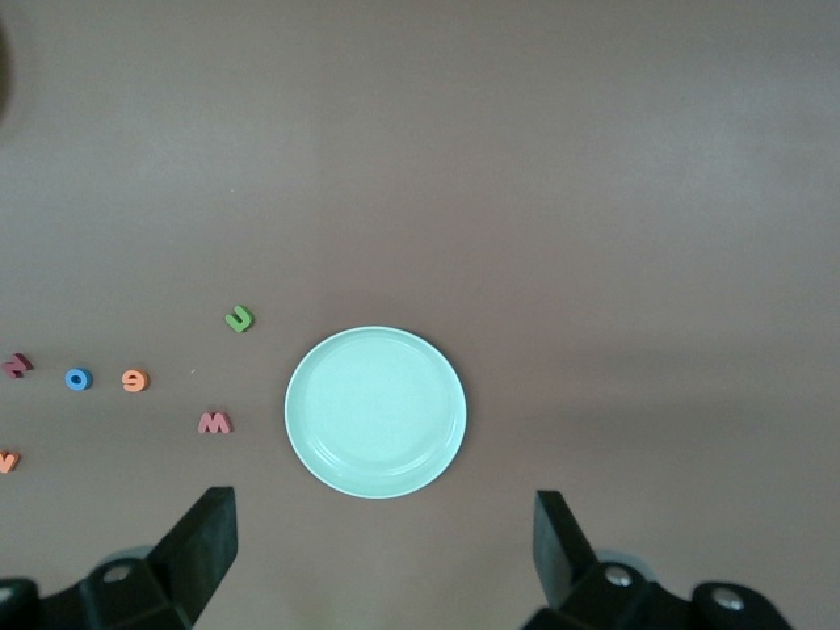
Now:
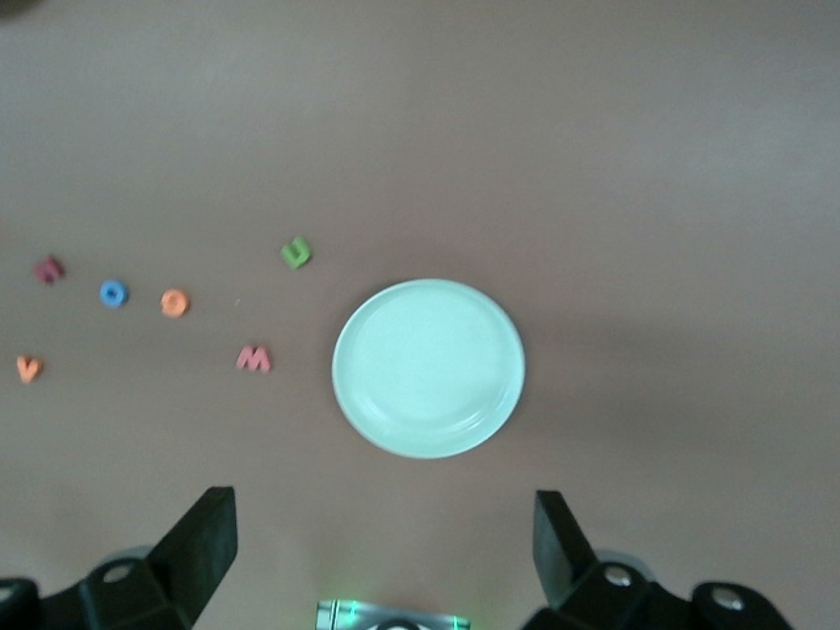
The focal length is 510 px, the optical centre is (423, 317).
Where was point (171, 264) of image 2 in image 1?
[127, 345]
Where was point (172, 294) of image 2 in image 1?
[131, 373]
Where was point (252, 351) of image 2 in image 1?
[211, 416]
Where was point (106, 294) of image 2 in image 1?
[71, 382]
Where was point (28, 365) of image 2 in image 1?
[5, 458]
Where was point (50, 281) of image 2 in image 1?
[19, 377]
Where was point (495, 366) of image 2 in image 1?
[439, 401]
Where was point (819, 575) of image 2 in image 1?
[801, 568]
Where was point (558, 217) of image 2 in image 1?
[473, 253]
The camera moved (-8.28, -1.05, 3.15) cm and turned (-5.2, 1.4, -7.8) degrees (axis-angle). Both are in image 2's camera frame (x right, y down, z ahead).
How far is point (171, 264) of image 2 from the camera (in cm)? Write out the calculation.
In image 1: (127, 345)
Lens distortion: small
With the camera's turn undone = (127, 345) rotated by (5.2, -1.4, 7.8) degrees = (111, 257)
Parallax in x = 111 - 171 = -60 px
Pixels from centre = 111 - 423 = -312 px
Depth = (focal length · move right - pixels from centre · move ahead) / parallax = (510 · (-8.28) - (-312) · 3.15) / (-60) = (-4222.8 - (-982.8)) / (-60) = -3240 / (-60) = 54.0 cm
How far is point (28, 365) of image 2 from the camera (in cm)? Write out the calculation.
In image 1: (5, 458)
Lens distortion: small
With the camera's turn undone = (5, 458) rotated by (5.2, -1.4, 7.8) degrees = (-22, 353)
Parallax in x = -22 - 28 = -50 px
Pixels from centre = -22 - 423 = -445 px
Depth = (focal length · move right - pixels from centre · move ahead) / parallax = (510 · (-8.28) - (-445) · 3.15) / (-50) = (-4222.8 - (-1401.75)) / (-50) = -2821.05 / (-50) = 56.4 cm
